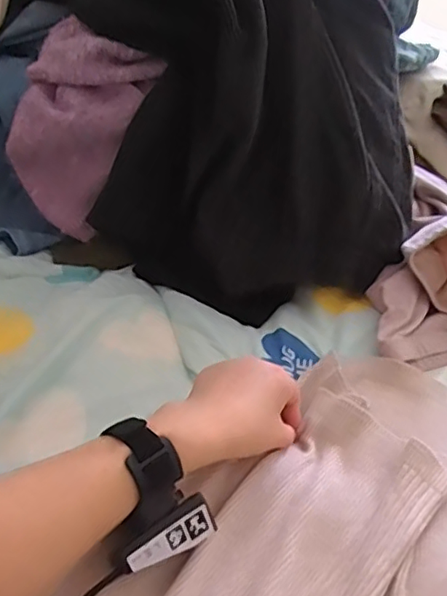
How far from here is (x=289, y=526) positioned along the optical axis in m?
0.428

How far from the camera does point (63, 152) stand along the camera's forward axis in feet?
2.156

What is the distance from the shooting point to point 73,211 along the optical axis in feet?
2.281

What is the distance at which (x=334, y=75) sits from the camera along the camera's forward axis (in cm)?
62.1

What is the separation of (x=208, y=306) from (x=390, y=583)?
0.333m

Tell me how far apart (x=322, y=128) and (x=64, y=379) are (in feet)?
1.215

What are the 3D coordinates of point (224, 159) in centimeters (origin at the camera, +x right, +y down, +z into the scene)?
(0.1, -14.6, 60.3)

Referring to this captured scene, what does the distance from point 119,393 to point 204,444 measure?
14.8 centimetres

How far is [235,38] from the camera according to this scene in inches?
22.38

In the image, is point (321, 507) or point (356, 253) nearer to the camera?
point (321, 507)

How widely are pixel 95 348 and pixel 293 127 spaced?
0.312 metres

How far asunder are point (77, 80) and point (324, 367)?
0.409 metres

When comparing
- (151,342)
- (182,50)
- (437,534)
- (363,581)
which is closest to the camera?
(363,581)

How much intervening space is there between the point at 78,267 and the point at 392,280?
36.3cm

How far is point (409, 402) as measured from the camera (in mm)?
533

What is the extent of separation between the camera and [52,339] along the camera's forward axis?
54.7 centimetres

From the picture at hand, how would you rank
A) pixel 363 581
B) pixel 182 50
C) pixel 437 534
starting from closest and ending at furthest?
pixel 363 581
pixel 437 534
pixel 182 50

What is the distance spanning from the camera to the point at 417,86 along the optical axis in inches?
36.29

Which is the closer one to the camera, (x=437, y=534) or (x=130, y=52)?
(x=437, y=534)

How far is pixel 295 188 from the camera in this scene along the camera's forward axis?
0.621 m

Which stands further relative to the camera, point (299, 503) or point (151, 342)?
point (151, 342)

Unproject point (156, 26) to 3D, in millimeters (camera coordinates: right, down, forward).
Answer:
(-75, -302, 630)

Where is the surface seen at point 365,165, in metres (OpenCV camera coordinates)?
(0.153, -0.143, 0.621)
